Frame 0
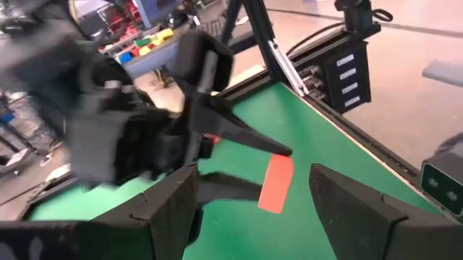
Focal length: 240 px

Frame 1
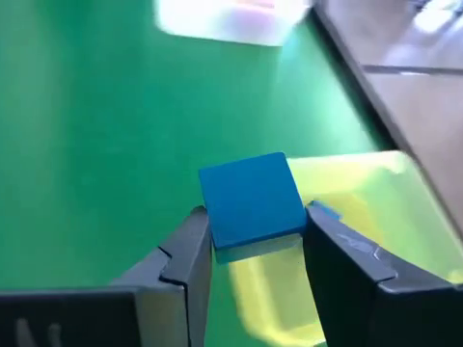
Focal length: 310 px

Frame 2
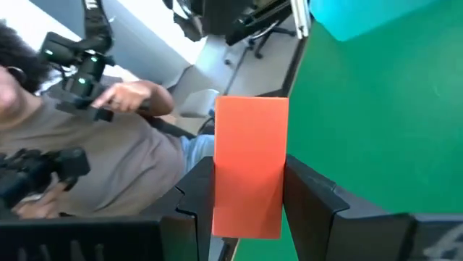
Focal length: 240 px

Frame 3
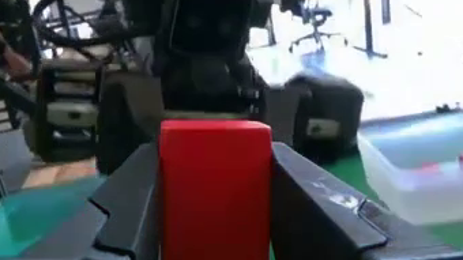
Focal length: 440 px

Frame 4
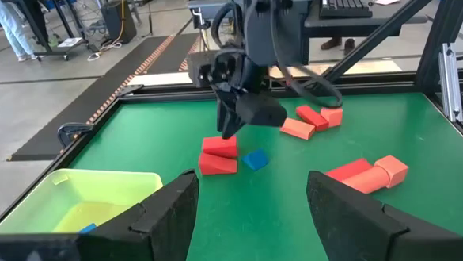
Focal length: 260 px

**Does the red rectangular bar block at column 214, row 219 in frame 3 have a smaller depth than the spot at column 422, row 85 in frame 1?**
Yes.

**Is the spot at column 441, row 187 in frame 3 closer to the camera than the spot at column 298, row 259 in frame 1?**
No.

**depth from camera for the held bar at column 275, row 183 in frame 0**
161 mm.

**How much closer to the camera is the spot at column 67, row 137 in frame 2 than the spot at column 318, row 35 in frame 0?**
133 mm.

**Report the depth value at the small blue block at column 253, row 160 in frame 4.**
439 mm.

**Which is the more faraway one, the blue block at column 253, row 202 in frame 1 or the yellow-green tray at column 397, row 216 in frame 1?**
The yellow-green tray.

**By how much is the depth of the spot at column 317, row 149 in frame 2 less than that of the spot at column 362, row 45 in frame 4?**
268 mm.

